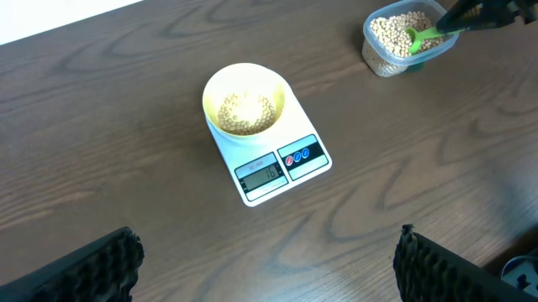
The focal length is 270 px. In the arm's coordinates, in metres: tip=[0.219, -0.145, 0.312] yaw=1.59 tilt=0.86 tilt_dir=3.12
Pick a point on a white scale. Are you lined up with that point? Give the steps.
White scale: pixel (277, 158)
Going straight down, the gripper lands at: (257, 261)
Offset right in the picture ≈ 0.027 m
Offset up in the picture ≈ 0.149 m
Picture right, in the arm's axes = (cos(yaw), sin(yaw)) = (cos(1.59), sin(1.59)) = (-0.019, 1.000)
Picture up, in the arm's axes = (-sin(yaw), cos(yaw)) = (-1.000, -0.019)
Move = offset right * picture right + offset up * picture up = 0.027 * (-0.019, 1.000) + 0.149 * (-1.000, -0.019) = (-0.150, 0.024) m
Target = tip + move = (0.219, -0.145) + (-0.150, 0.024) = (0.069, -0.121) m
Length of the move = sqrt((-0.150)^2 + 0.024^2) = 0.152 m
Lined up (within 0.02 m)? 0.152 >= 0.02, so no
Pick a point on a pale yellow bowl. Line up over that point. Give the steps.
Pale yellow bowl: pixel (244, 79)
Going straight down, the gripper lands at: (257, 261)
Offset right in the picture ≈ -0.029 m
Offset up in the picture ≈ 0.261 m
Picture right, in the arm's axes = (cos(yaw), sin(yaw)) = (cos(1.59), sin(1.59)) = (-0.019, 1.000)
Picture up, in the arm's axes = (-sin(yaw), cos(yaw)) = (-1.000, -0.019)
Move = offset right * picture right + offset up * picture up = -0.029 * (-0.019, 1.000) + 0.261 * (-1.000, -0.019) = (-0.260, -0.034) m
Target = tip + move = (0.219, -0.145) + (-0.260, -0.034) = (-0.041, -0.179) m
Length of the move = sqrt((-0.260)^2 + (-0.034)^2) = 0.262 m
Lined up before the move (within 0.02 m)? 0.262 >= 0.02, so no
